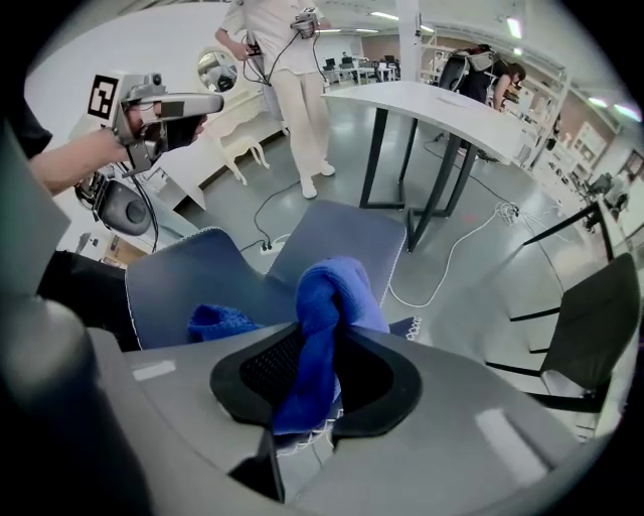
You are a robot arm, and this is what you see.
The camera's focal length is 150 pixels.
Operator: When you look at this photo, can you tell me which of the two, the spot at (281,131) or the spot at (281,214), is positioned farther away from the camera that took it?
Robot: The spot at (281,131)
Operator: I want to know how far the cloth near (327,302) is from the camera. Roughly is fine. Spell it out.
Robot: Ten centimetres
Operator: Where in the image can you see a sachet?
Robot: No sachet visible
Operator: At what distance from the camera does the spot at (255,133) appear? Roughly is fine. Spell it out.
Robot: One hundred seventy-eight centimetres
